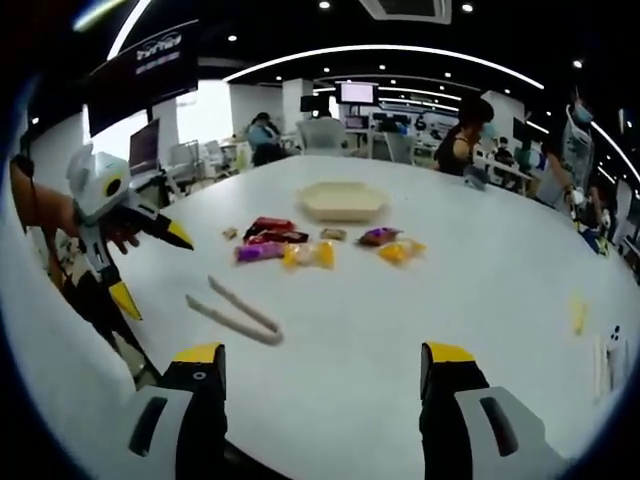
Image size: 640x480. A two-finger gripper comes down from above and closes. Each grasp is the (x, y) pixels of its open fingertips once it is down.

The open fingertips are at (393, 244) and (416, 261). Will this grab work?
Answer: Yes

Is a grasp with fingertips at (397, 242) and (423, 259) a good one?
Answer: Yes

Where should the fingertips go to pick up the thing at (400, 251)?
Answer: [[383, 245], [407, 265]]

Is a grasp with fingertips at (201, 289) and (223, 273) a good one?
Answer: Yes

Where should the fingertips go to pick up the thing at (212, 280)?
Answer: [[209, 290], [223, 275]]

